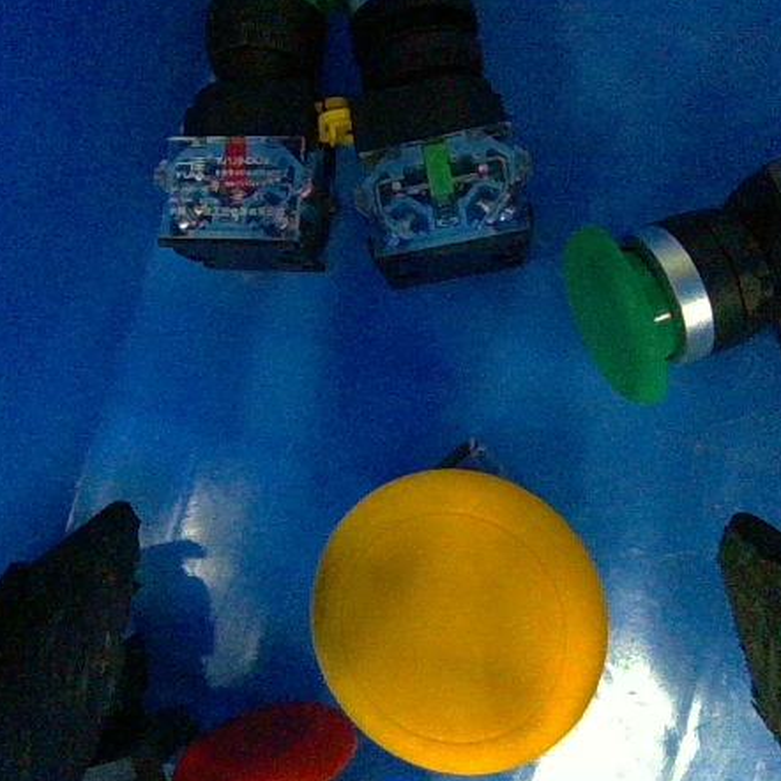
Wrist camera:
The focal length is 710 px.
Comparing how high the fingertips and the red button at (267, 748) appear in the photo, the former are higher.
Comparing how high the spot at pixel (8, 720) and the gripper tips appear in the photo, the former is lower.
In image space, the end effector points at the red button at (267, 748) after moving down.
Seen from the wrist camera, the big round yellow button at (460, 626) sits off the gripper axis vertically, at 0.1 in down.
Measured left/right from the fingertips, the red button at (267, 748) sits 1.1 in to the left.
